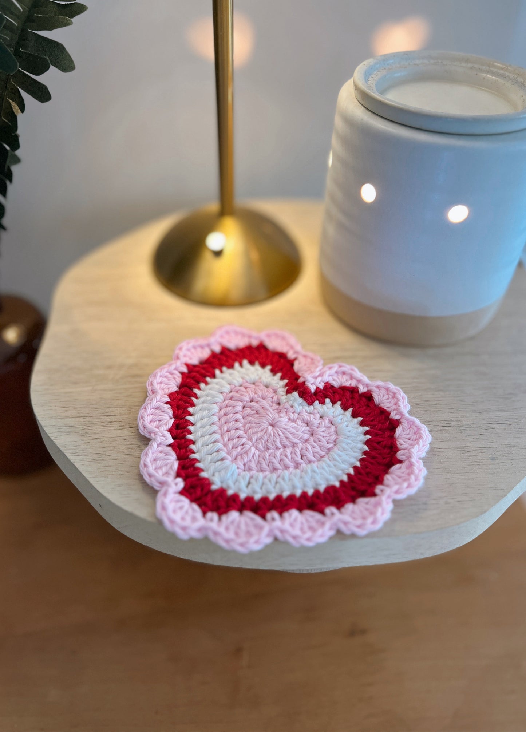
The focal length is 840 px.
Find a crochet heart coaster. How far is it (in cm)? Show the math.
Location: (274, 442)
Opposite edges: (138, 422), (421, 464)
Apparent size = √((421 - 138)² + (464 - 422)²) = 286 px
Physical size ≈ 16.0 cm
Distance from the camera = focal length · physical size / apparent size = 840 · 16.0 / 286 = 47.0 cm
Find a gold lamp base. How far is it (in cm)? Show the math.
Location: (227, 257)
Opposite edges: (155, 257), (298, 258)
Apparent size = √((298 - 155)² + (258 - 257)²) = 143 px
Physical size ≈ 9.7 cm
Distance from the camera = focal length · physical size / apparent size = 840 · 9.7 / 143 = 57.0 cm
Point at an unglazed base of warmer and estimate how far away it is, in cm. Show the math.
Location: (406, 322)
Opposite edges: (330, 307), (481, 329)
Apparent size = √((481 - 330)² + (329 - 307)²) = 153 px
Physical size ≈ 9.6 cm
Distance from the camera = focal length · physical size / apparent size = 840 · 9.6 / 153 = 52.7 cm
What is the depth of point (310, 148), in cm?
68.2
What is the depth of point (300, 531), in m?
0.429
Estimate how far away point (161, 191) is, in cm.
69.5
